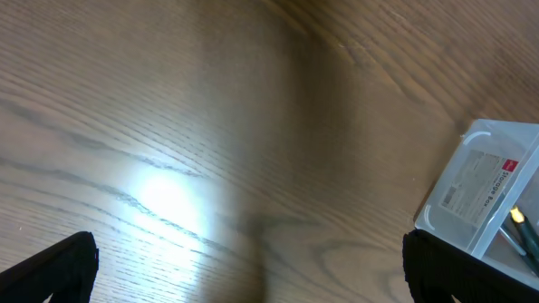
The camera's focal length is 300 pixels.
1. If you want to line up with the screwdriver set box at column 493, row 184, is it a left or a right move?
right
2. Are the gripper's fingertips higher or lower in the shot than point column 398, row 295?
higher
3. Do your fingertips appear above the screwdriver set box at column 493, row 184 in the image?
no
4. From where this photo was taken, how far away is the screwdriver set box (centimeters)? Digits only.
30.6
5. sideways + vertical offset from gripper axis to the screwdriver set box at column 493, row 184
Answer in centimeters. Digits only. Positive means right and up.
(24.2, -10.4)
